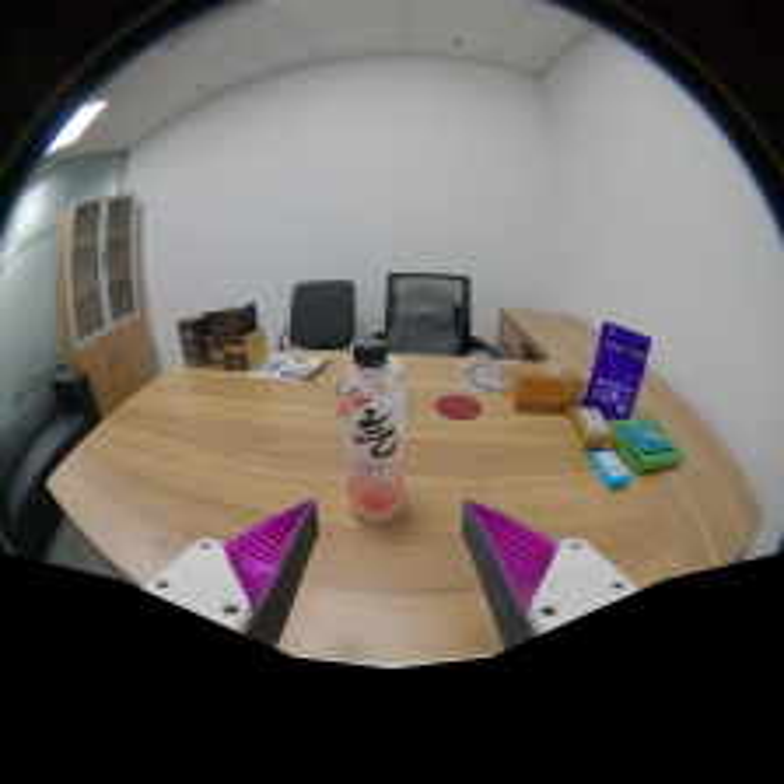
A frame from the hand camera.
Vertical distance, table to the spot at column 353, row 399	0.165 m.
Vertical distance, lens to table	0.295 m.
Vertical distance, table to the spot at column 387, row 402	0.161 m.
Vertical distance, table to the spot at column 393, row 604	0.000 m.
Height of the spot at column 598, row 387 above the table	0.057 m.
